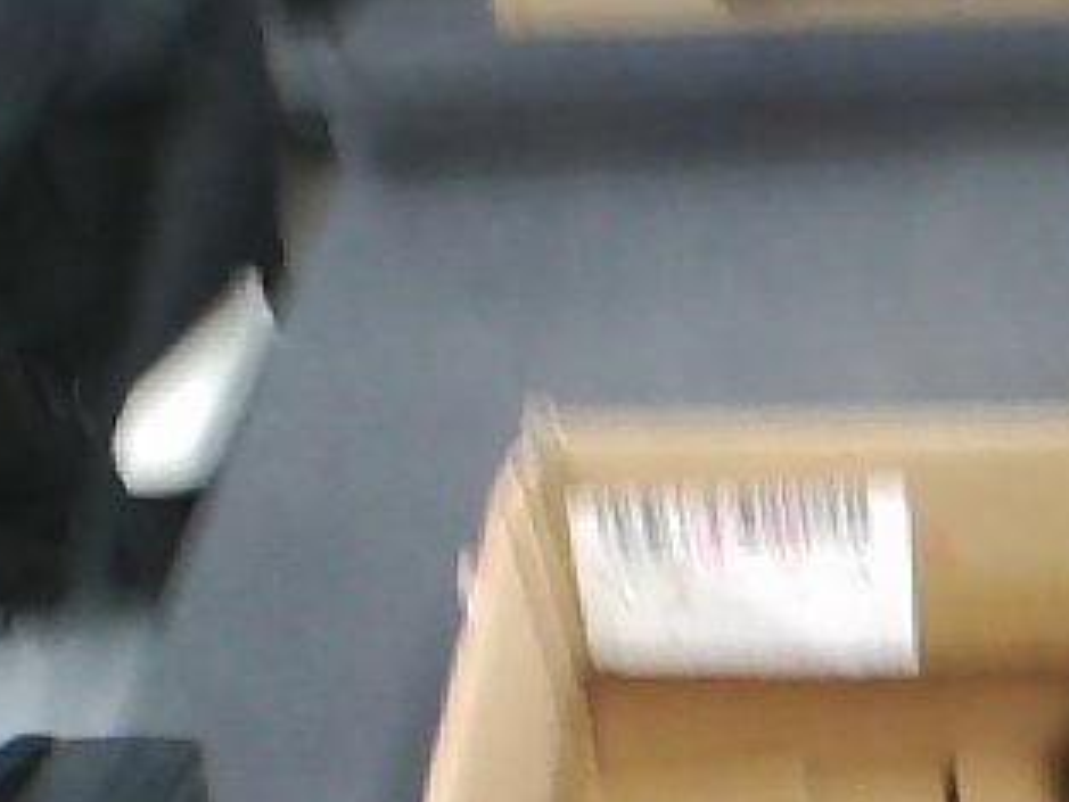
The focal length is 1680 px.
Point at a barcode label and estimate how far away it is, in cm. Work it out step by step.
Location: (708, 575)
Edges: (578, 576), (913, 576)
Apparent span = 913 - 578 = 335 px
Actual span ≈ 9.8 cm
Depth = focal length · actual span / apparent span = 1680 · 9.8 / 335 = 49.1 cm
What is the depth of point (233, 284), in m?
1.035
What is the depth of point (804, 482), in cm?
47.2
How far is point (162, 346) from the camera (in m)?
1.017
